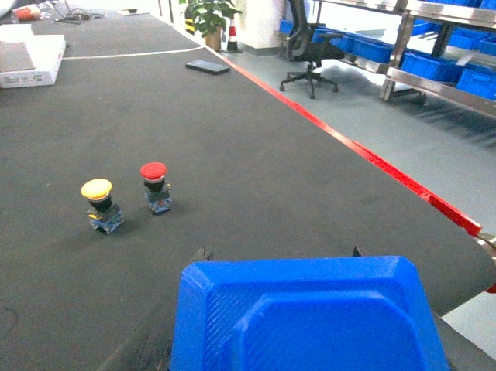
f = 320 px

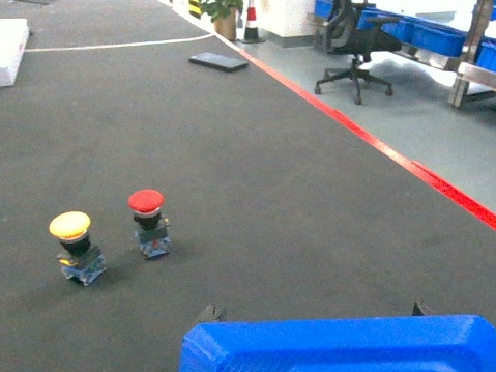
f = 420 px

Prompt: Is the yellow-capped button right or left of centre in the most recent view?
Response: left

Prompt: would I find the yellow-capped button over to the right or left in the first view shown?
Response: left

